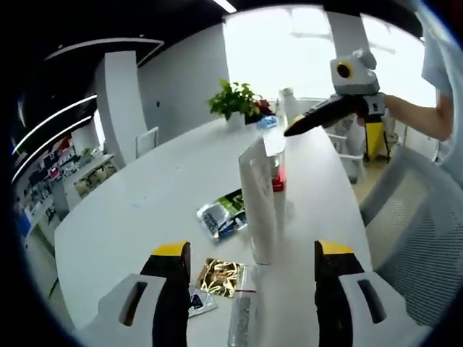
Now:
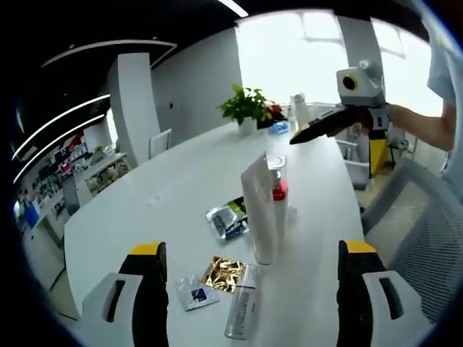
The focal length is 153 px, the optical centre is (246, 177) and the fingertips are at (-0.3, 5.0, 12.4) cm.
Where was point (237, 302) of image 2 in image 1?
[238, 308]
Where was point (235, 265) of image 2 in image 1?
[231, 267]
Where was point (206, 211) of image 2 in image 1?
[196, 209]
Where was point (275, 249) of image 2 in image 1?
[275, 247]
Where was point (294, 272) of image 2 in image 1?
[296, 271]
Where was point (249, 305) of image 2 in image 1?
[251, 311]
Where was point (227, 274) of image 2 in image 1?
[223, 277]
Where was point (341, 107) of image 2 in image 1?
[336, 97]
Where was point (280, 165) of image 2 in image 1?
[279, 150]
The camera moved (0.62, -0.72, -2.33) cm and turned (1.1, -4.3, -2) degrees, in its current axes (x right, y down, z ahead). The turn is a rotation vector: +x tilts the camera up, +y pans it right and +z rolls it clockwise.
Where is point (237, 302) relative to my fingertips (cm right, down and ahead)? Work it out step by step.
Same point in image 1: (238, 308)
Lens distortion: too large to triangulate
Depth ≈ 14.9 cm
Right of the camera ≈ -1.1 cm
Down from the camera ≈ 16.2 cm
Offset = (right, down, depth) - fingertips = (-1.1, 16.2, 14.9) - (-0.3, 5.0, 12.4) = (-0.8, 11.2, 2.5) cm
If I closed now, would that point be between the fingertips? no
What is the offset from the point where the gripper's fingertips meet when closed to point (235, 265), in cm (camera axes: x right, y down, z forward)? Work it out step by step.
Same point in image 1: (231, 267)
Lens distortion: too large to triangulate
Depth ≈ 23.1 cm
Right of the camera ≈ -1.8 cm
Down from the camera ≈ 15.1 cm
Offset = (right, down, depth) - fingertips = (-1.8, 15.1, 23.1) - (-0.3, 5.0, 12.4) = (-1.5, 10.1, 10.7) cm
If I closed now, would that point be between the fingertips? no
